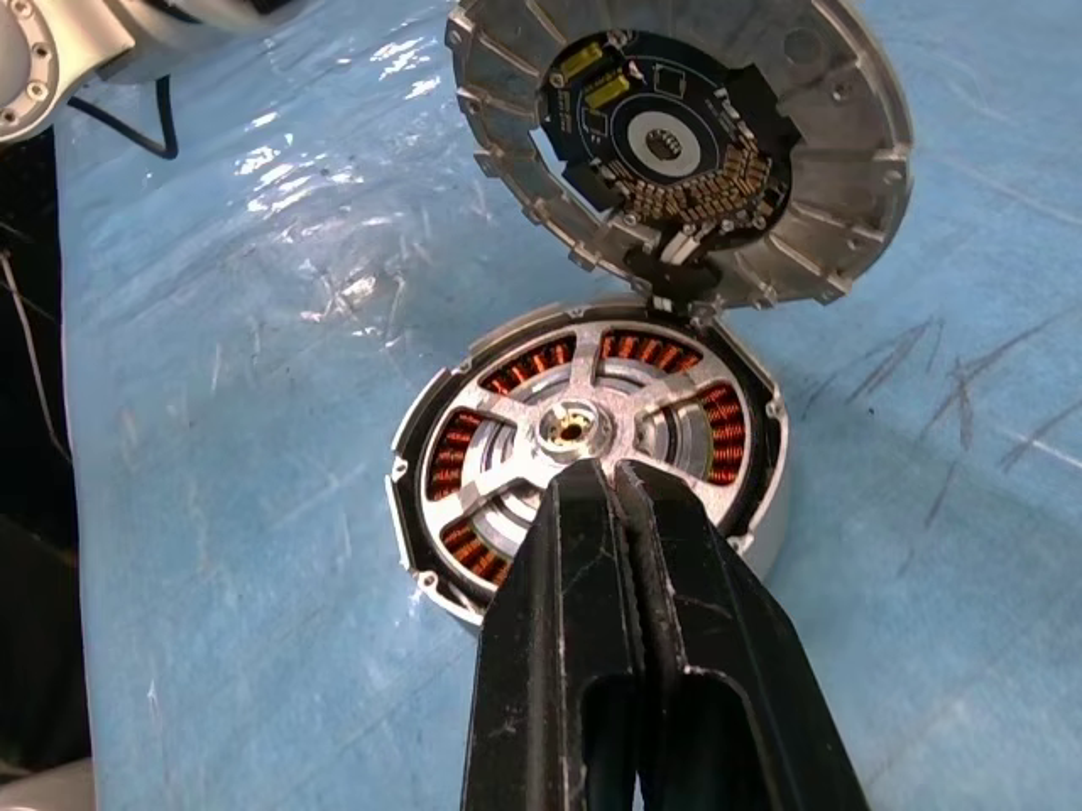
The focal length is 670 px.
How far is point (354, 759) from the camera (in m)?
0.16
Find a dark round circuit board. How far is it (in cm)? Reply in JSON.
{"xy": [670, 139], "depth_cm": 12.8}
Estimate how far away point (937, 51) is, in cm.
27.1
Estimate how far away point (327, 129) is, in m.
0.44
